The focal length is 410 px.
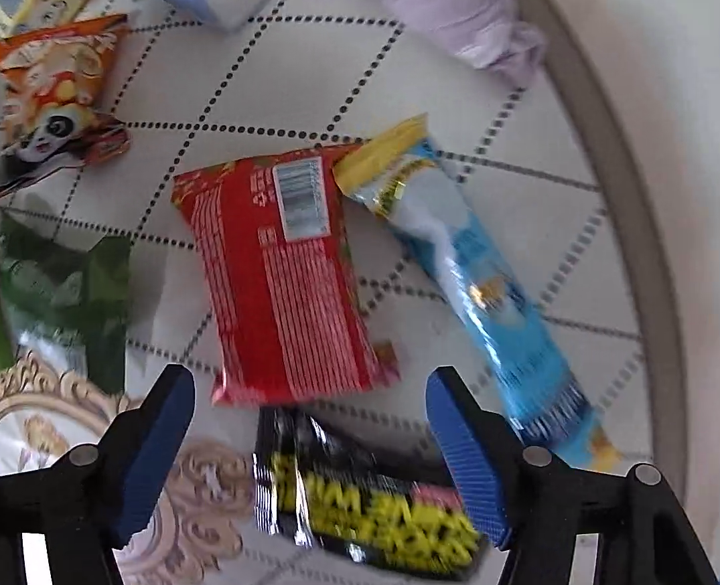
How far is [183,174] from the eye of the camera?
189 mm

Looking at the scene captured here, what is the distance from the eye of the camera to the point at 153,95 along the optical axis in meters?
0.192

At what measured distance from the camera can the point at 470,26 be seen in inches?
6.45

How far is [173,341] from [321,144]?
13.2 cm

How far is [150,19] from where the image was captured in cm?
18.6

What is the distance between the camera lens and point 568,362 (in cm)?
17.9

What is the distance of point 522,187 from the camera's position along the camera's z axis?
0.174 meters

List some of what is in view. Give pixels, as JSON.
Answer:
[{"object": "red packet", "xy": [284, 266]}, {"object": "long blue packet", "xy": [485, 293]}]

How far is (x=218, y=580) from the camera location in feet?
0.763

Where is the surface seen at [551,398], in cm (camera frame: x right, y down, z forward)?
(8.8, 4.9, 16.9)

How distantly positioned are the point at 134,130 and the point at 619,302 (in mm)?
275

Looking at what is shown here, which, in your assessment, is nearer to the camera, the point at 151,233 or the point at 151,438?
the point at 151,438

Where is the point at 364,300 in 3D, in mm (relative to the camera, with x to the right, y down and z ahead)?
(2, 4, 191)

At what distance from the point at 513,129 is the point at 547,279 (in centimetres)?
7.0

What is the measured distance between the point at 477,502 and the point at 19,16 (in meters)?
0.341

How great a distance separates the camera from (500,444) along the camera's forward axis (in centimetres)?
7.4

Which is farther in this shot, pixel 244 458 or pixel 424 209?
pixel 244 458

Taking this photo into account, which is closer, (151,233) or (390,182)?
(390,182)
